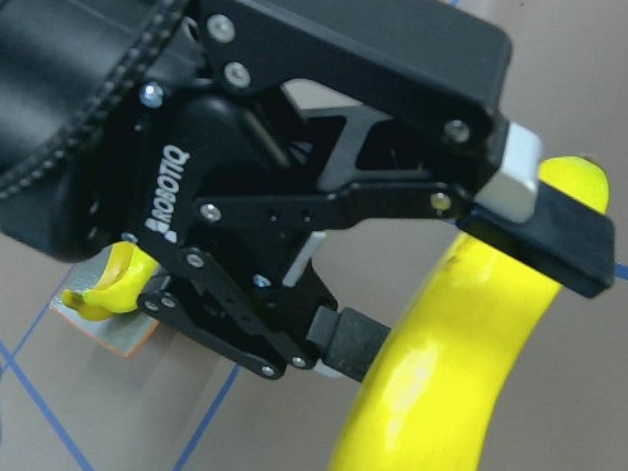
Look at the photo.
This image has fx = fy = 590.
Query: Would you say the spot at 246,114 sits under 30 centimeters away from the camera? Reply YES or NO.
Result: YES
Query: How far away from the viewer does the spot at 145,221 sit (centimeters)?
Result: It's 17.2 centimeters away.
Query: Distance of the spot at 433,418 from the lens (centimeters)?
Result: About 13.7 centimeters.
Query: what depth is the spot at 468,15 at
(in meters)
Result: It's roughly 0.116 meters from the lens.
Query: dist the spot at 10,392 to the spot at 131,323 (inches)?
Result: Looks like 11.7 inches.
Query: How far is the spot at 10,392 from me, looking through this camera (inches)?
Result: Close to 32.0 inches.
